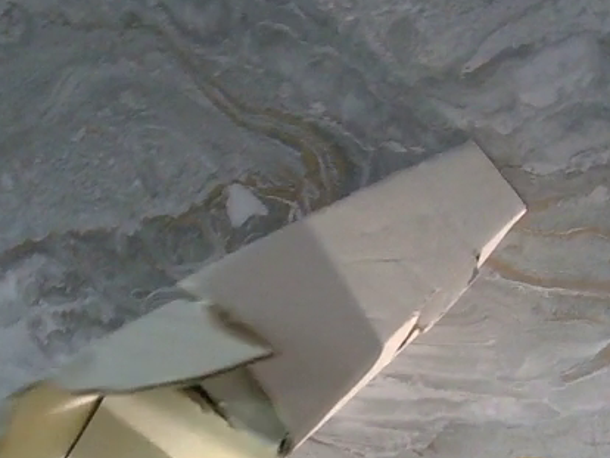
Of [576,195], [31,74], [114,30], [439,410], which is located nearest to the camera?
[576,195]

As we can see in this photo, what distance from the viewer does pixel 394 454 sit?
0.239m

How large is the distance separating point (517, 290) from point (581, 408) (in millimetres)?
46

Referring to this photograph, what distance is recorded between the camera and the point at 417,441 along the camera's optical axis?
22.9 cm

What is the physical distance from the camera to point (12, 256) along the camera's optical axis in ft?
1.223

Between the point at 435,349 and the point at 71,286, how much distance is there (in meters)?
0.228

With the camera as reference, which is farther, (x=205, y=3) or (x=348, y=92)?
(x=205, y=3)

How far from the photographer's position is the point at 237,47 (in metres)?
0.228

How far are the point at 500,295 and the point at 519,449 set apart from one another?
62 millimetres

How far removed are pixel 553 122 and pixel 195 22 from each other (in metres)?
0.144

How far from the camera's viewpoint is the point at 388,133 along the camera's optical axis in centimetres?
20.1

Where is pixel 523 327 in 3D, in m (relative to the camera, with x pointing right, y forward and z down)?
(0.075, 0.190, 0.034)

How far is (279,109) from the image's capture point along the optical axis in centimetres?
22.4

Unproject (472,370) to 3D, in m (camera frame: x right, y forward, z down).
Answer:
(0.062, 0.206, 0.052)

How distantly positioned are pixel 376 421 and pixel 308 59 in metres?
0.148

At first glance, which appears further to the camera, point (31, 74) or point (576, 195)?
point (31, 74)

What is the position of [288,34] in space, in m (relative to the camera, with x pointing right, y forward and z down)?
(-0.006, 0.213, -0.070)

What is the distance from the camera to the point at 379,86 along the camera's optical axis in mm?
198

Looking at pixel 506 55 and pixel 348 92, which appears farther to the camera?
pixel 348 92

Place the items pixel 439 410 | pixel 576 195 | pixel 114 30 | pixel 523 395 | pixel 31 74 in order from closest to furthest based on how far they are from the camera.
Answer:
pixel 576 195 → pixel 523 395 → pixel 439 410 → pixel 114 30 → pixel 31 74

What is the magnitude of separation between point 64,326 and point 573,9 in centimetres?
32.6

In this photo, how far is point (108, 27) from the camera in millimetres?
265

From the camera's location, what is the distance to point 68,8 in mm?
276
